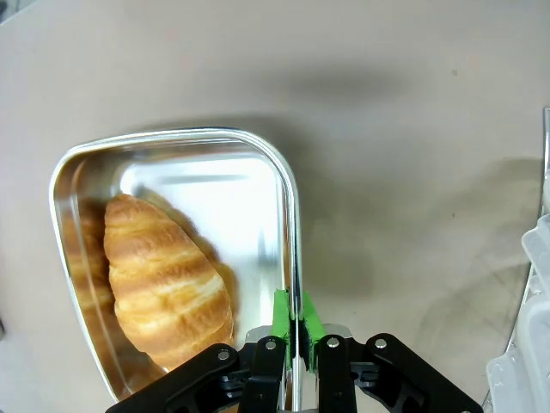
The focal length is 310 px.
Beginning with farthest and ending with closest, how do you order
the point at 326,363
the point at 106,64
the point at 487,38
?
1. the point at 106,64
2. the point at 487,38
3. the point at 326,363

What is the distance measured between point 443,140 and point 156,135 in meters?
0.155

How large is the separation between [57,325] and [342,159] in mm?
290

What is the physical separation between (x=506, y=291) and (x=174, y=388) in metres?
0.221

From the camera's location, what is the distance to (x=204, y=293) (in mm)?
160

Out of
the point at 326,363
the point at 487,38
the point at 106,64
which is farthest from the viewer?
the point at 106,64

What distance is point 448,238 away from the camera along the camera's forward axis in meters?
0.174

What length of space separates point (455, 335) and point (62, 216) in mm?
269

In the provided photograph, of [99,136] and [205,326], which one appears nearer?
[205,326]

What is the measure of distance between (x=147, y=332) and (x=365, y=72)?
7.22 inches

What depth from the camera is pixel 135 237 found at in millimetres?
158

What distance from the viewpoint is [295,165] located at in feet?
0.565

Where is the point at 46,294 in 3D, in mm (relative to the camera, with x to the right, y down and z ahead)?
(-209, 73, 225)

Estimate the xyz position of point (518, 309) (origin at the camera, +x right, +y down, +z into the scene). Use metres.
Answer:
(0.188, 0.073, 0.181)

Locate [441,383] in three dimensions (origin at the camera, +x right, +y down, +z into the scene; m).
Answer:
(0.049, 0.050, 0.074)

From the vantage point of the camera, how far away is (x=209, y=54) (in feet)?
0.526

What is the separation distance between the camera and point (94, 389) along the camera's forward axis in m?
0.255

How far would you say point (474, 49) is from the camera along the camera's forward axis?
0.141 m

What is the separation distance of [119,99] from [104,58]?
0.108ft

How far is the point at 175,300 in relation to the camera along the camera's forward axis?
0.511 feet

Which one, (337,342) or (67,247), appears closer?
(337,342)

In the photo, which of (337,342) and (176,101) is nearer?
(337,342)

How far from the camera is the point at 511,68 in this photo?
14.0 cm
